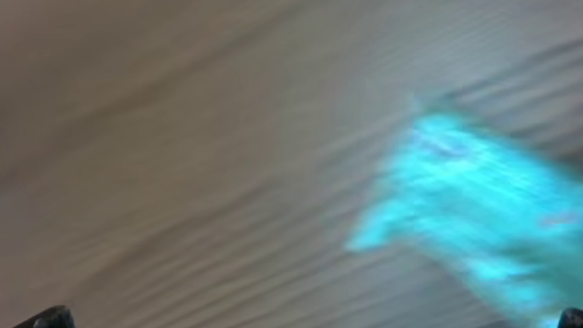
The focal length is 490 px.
### Distance from camera to the spot at pixel 221,192: does it exceed 60 centimetres?
No.

### Can you tell how far the spot at pixel 180,148 is from the camera? Spell it out.
Thirty-two centimetres.

### Give me the range from the camera to the spot at pixel 367,52. Spell it out.
Twenty-six centimetres.

### depth of the spot at pixel 399,97
Spell it out.
Twenty-five centimetres.

### Please compute the straight-line distance between the spot at pixel 358,257 and the spot at pixel 37,286. Spell it out.
Twenty-six centimetres.

